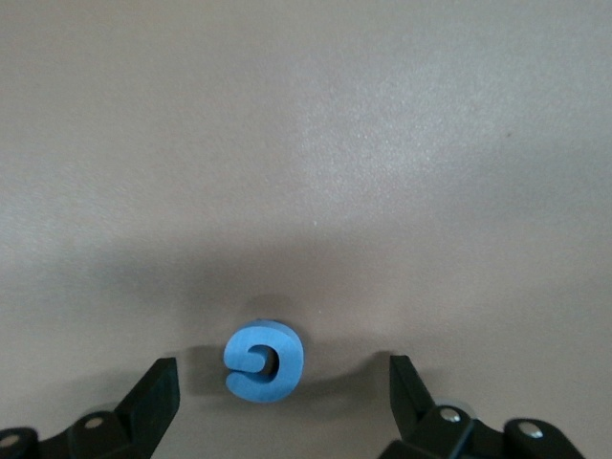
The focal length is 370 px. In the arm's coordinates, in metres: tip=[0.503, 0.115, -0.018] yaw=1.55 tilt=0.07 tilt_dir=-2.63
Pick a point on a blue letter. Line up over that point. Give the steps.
Blue letter: pixel (263, 360)
Where the gripper would land: (283, 365)
Error right in the image ≈ -0.006 m
Error up in the image ≈ 0.009 m
Image right, in the arm's axes = (cos(yaw), sin(yaw)) = (cos(1.55), sin(1.55)) = (0.021, 1.000)
Image up, in the arm's axes = (-sin(yaw), cos(yaw)) = (-1.000, 0.021)
Move = error right × image right + error up × image up = -0.006 × (0.021, 1.000) + 0.009 × (-1.000, 0.021) = (-0.009, -0.006) m
Goal = tip + move = (0.503, 0.115) + (-0.009, -0.006) = (0.494, 0.109) m
Length of the move = √((-0.009)² + (-0.006)²) = 0.011 m
Lined up before moving (within 0.02 m)? 0.011 < 0.02, so yes
